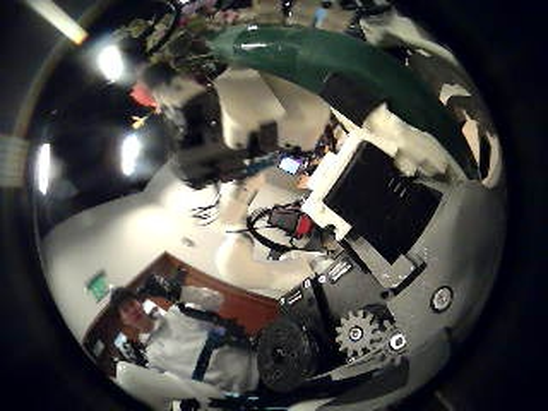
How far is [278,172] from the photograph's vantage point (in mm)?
2590

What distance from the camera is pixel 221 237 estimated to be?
169.5 centimetres

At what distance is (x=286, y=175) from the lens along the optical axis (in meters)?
2.604

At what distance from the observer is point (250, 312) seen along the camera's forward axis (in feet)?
3.728

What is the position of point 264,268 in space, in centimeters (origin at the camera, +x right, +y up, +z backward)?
(-1.4, -16.4, -30.3)

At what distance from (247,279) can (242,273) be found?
0.024 meters

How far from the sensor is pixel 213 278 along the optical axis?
1256 mm

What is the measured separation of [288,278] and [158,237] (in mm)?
1849

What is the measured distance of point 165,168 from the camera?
2114 mm

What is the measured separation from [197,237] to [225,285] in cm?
73.0

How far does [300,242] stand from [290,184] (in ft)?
3.905

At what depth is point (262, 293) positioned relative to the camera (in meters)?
1.351

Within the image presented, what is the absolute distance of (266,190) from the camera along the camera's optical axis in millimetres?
2627

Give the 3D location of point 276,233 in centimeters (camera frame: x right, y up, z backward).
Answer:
(10.9, -54.1, -221.2)

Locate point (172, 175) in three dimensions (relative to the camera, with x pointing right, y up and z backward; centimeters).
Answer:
(-187.7, 51.8, -207.6)

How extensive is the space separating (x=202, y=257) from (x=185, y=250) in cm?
24.2

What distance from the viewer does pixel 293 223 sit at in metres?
2.228
